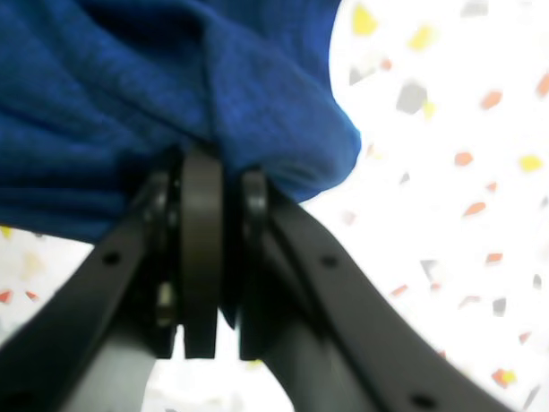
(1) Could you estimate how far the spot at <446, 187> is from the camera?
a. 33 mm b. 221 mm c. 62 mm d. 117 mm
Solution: b.
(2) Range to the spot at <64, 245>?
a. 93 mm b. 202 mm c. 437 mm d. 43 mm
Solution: b.
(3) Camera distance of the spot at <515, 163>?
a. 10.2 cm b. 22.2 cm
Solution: b.
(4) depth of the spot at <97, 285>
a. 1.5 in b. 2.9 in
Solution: b.
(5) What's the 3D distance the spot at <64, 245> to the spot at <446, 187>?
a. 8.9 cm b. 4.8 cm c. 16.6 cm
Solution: c.
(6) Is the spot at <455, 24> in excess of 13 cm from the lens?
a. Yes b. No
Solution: a.
